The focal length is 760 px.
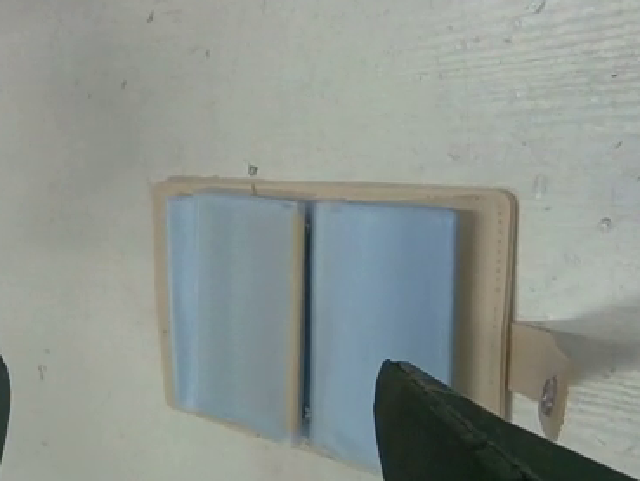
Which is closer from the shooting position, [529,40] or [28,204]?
[529,40]

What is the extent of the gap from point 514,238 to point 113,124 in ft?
0.643

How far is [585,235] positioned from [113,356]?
23.6 cm

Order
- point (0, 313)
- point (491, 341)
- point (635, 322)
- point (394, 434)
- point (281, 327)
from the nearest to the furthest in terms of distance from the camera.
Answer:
point (394, 434) → point (635, 322) → point (491, 341) → point (281, 327) → point (0, 313)

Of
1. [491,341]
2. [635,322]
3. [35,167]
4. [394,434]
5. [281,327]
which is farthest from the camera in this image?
[35,167]

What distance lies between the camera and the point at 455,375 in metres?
0.254

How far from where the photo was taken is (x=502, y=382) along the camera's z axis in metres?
0.248

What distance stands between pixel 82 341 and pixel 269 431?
135 mm

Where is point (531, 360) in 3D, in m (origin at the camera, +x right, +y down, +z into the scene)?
(0.064, 0.037, 0.243)

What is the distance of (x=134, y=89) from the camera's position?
336 millimetres

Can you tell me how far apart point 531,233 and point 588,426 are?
0.196ft

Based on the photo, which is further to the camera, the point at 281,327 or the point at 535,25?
the point at 281,327

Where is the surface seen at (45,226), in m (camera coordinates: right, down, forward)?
(-0.148, -0.008, 0.391)

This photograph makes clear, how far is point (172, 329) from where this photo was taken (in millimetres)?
334

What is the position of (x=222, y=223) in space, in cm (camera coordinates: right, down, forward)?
(-4.0, -0.7, 30.4)

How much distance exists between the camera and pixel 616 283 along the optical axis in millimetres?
226

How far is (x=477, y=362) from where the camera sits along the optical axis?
25.2 centimetres

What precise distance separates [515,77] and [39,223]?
266 millimetres

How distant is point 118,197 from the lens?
0.351 m

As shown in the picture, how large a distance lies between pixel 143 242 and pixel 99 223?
34mm

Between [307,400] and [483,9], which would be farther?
[307,400]

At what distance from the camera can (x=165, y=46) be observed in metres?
0.322

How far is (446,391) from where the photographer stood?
0.122 meters
